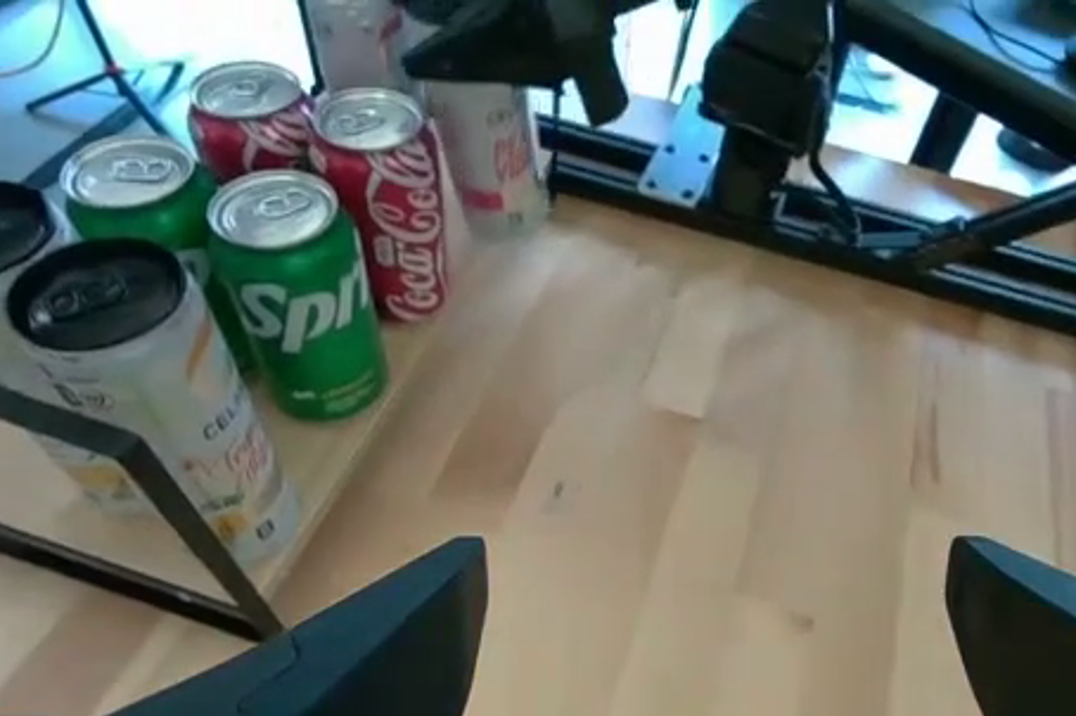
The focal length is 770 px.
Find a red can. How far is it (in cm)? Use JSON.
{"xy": [378, 162], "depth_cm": 38.2}
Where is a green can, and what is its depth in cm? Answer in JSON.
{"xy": [136, 181], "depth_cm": 33.0}
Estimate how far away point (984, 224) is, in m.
0.563
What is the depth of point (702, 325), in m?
0.565
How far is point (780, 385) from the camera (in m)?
0.540
